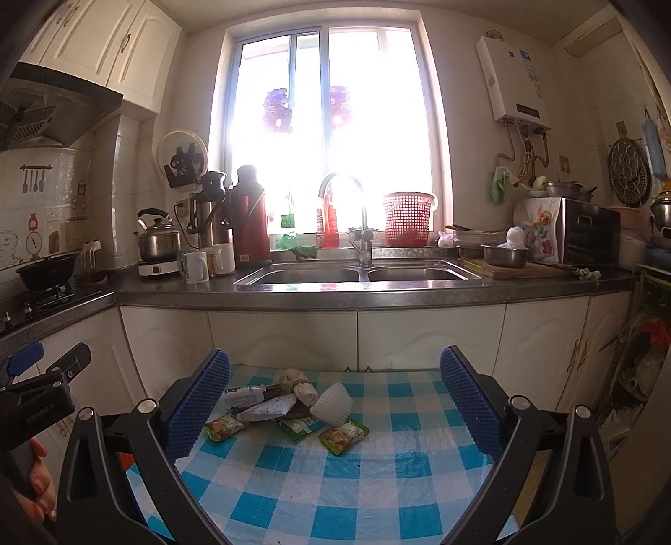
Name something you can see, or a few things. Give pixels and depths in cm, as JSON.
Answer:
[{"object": "white foam sleeve", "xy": [333, 405], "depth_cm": 42.8}, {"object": "checkered table", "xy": [377, 495], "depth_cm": 26.7}]

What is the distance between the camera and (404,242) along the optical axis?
105.3 cm

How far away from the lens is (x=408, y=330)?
2.012 ft

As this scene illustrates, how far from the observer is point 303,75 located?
109.1cm

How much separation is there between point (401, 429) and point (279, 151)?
1.271 metres

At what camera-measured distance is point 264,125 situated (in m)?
1.157

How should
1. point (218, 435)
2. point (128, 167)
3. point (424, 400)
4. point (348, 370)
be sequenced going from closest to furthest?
point (218, 435) → point (424, 400) → point (348, 370) → point (128, 167)

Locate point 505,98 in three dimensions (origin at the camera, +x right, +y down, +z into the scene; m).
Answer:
(0.791, -0.843, 0.792)

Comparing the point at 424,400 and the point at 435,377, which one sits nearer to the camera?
the point at 424,400

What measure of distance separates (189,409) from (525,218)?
1231mm

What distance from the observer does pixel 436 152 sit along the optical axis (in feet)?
3.648

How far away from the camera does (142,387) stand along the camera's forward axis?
2.416 feet

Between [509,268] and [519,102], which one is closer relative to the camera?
[509,268]

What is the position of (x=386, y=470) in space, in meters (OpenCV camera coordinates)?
(0.076, 0.299, 0.314)

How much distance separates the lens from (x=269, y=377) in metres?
0.607

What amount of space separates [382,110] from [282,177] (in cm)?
62.1

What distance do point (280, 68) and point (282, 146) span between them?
53.4 centimetres

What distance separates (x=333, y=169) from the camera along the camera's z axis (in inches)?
46.26
